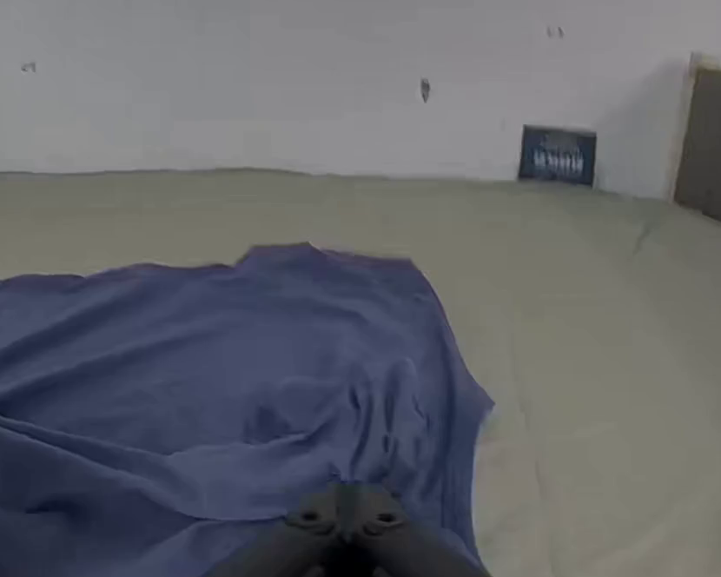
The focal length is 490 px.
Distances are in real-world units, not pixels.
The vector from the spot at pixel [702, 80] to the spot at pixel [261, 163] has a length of 0.988 meters.
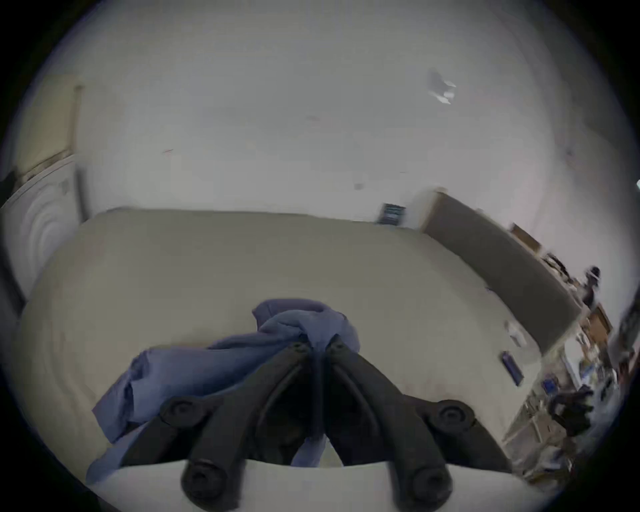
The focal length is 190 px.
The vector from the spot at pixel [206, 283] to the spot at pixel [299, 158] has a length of 0.683 meters.
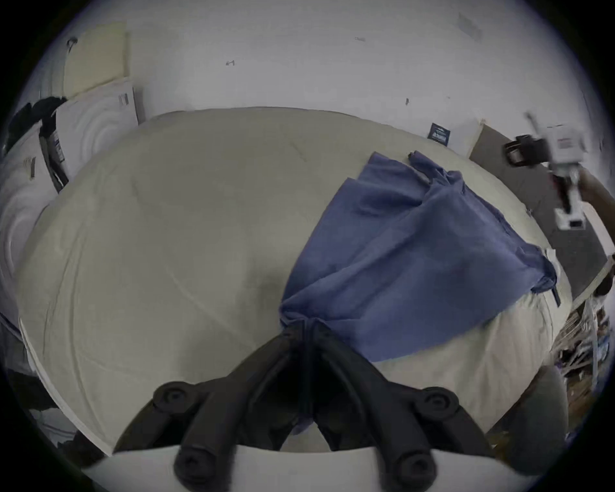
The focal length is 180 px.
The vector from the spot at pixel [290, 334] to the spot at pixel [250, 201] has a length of 0.165 meters.
